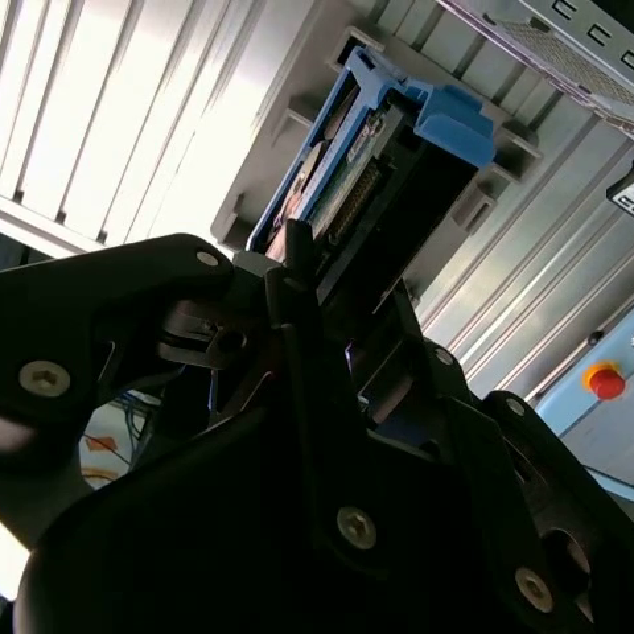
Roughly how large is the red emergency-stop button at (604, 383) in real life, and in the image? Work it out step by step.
Physical size ≈ 3.7 cm
Edge pixels: (604, 362), (604, 400)
Size in the image = 400 - 362 = 38 px
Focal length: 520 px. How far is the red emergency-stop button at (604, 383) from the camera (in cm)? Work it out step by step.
Distance = focal length · physical size / size in the image = 520 · 3.7 / 38 = 50.6 cm
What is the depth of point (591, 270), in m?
0.497
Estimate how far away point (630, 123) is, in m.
0.352
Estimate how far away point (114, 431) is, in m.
1.538
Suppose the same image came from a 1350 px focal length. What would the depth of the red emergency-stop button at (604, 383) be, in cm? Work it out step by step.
Distance = focal length · physical size / size in the image = 1350 · 3.7 / 38 = 131.4 cm
